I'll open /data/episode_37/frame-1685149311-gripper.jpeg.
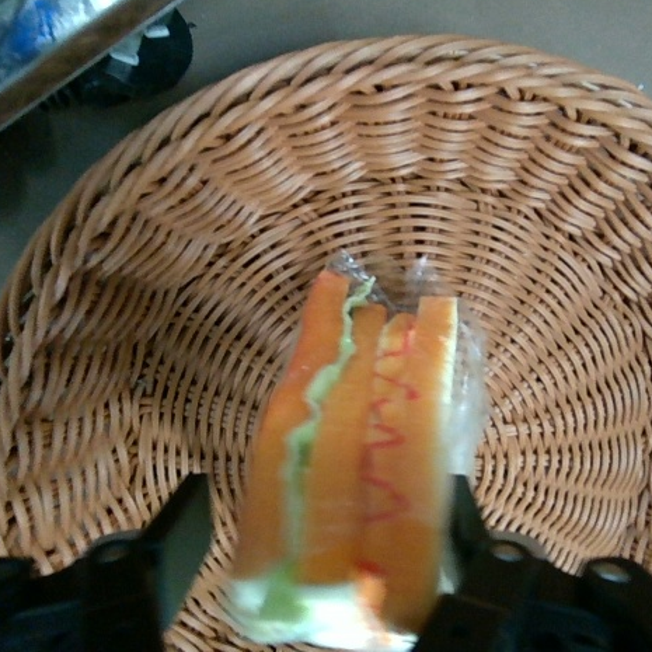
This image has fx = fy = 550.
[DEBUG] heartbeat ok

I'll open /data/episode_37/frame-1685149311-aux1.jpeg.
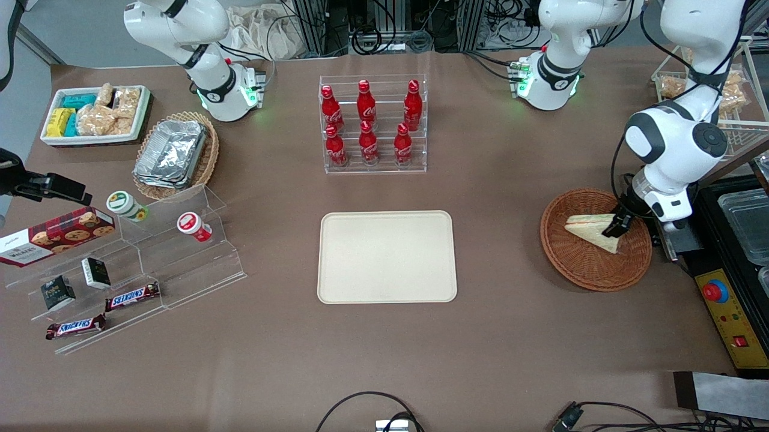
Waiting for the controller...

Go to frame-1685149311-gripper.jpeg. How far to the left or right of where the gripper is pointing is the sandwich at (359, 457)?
Best guess: 0.010 m right.

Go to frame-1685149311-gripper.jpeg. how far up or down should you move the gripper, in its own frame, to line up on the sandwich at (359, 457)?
Just 0.028 m up.

